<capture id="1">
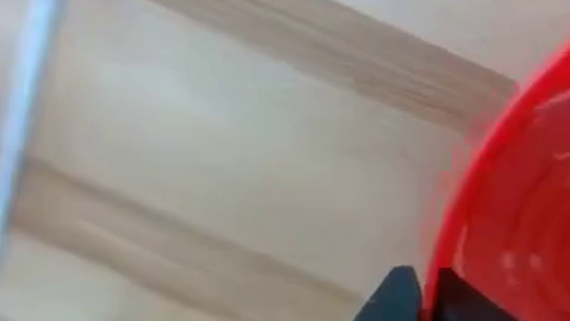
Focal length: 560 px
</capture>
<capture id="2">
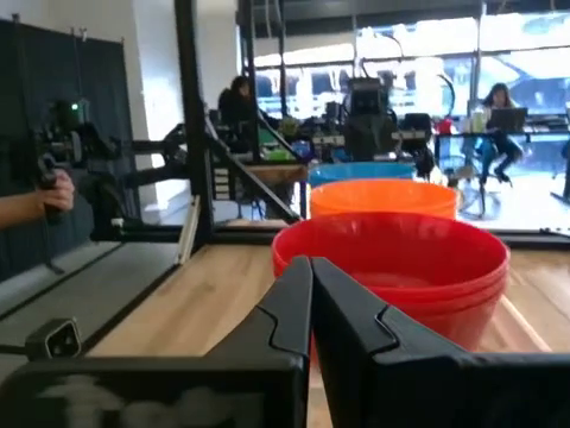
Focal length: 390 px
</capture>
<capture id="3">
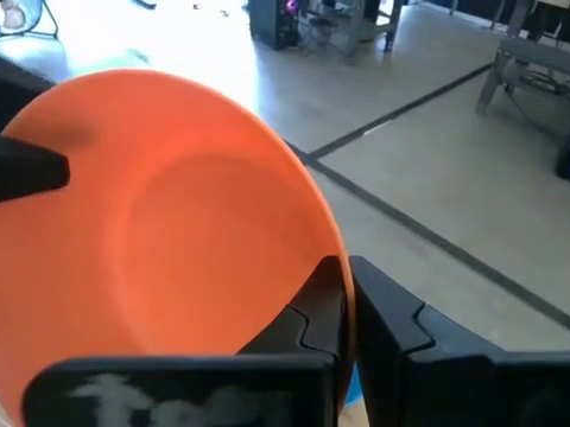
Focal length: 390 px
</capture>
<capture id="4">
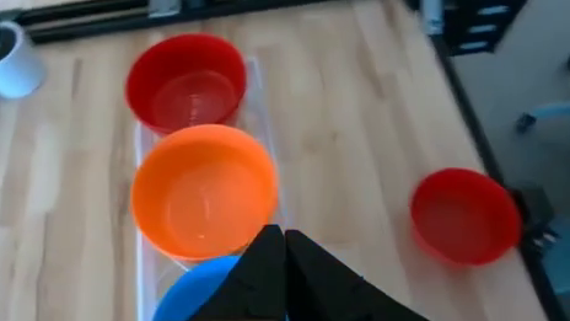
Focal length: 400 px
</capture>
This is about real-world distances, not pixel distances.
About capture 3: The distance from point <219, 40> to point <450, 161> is 251.1 cm.
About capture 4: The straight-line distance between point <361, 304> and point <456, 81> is 61.8 cm.
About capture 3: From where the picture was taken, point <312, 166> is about 218.4 cm away.
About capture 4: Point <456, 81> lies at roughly 61.7 cm from the camera.
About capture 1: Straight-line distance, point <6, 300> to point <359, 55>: 13.7 cm.
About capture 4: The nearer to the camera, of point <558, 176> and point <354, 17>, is point <354, 17>.
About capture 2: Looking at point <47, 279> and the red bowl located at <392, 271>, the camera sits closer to the red bowl located at <392, 271>.
